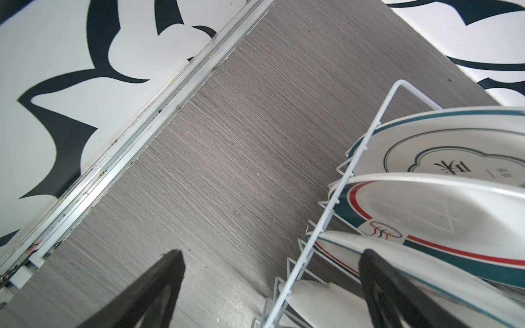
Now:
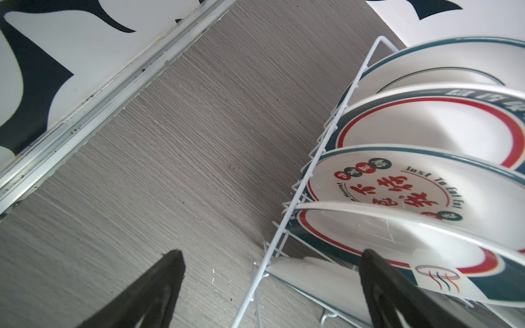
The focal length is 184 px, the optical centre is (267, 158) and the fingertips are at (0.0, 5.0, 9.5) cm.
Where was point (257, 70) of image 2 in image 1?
[264, 109]
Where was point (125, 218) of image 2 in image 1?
[138, 264]
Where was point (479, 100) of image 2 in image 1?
out of view
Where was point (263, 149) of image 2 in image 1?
[270, 193]
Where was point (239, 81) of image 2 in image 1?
[245, 121]
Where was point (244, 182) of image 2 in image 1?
[249, 228]
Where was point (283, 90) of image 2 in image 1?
[292, 127]
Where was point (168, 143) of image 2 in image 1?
[176, 190]
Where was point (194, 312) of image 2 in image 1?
out of view
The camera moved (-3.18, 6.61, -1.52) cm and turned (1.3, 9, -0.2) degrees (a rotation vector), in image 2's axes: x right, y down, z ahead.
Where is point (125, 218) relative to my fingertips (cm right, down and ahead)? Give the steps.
Match in image 1: (138, 264)
Lens distortion: small
Without the rotation = (138, 264) rotated by (-1.3, -9, 0.2) degrees = (86, 285)
Parallax in y = 285 − 218 = 67 px
Pixels from centre = 285 − 158 = 127 px
Depth = (focal length × move down − pixels from centre × move ahead) ÷ parallax = (184 × 6.61 − 127 × (-1.52)) ÷ 67 = (1216.24 − (-193.04)) ÷ 67 = 1409.28 ÷ 67 = 21.0 cm
Right of the camera ≈ -16.4 cm
Down from the camera ≈ 6.5 cm
Offset = (right, down, depth) − fingertips = (-16.4, 6.5, 21.0) − (0.0, 5.0, 9.5) = (-16.4, 1.5, 11.5) cm
Between the fingers? no
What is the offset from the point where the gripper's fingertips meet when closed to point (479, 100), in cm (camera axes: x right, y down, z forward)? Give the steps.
Match in image 1: out of view, so can't triangulate
Depth by eye ≈ 13.1 cm
Right of the camera ≈ 15.2 cm
Down from the camera ≈ -3.9 cm
Offset = (right, down, depth) − fingertips = (15.2, -3.9, 13.1) − (0.0, 5.0, 9.5) = (15.2, -8.9, 3.6) cm
Between the fingers? no
